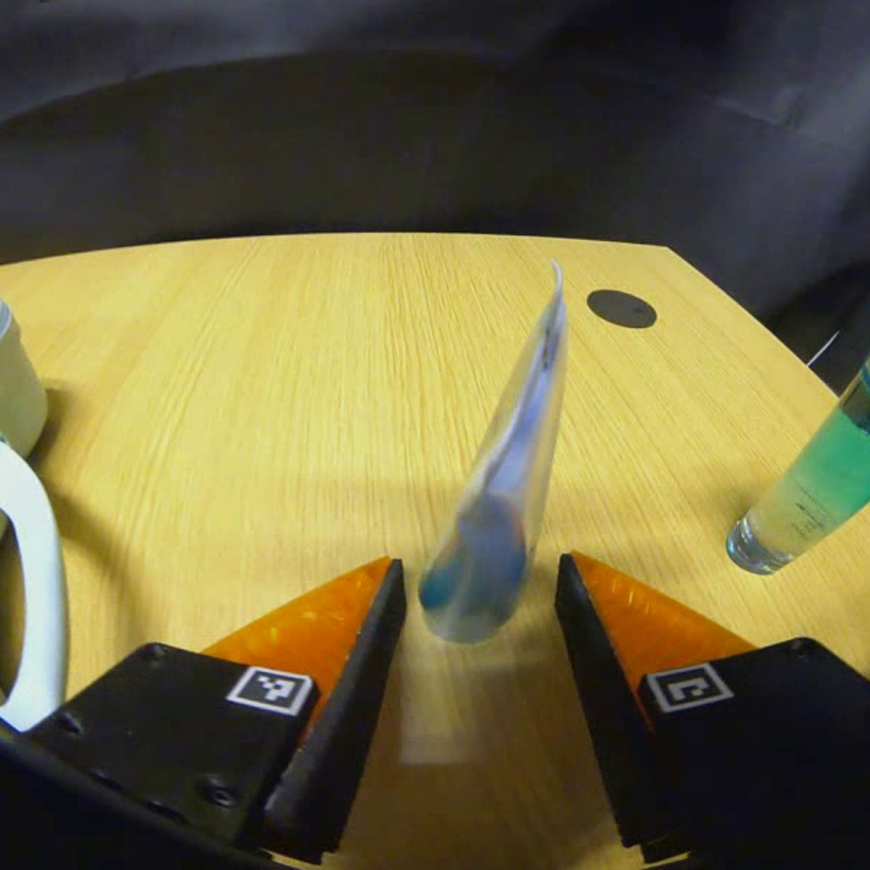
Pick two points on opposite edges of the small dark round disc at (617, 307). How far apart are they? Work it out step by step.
Actual size ≈ 5.4 cm
Edge pixels: (586, 299), (656, 319)
Apparent size = √((656 − 586)² + (319 − 299)²) = 73 px
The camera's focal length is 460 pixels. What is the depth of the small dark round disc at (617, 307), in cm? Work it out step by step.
Depth = focal length × actual size ÷ apparent size = 460 × 5.4 ÷ 73 = 34.0 cm
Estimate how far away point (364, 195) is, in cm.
35.9
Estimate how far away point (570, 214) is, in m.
0.422
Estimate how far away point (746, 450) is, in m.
0.217
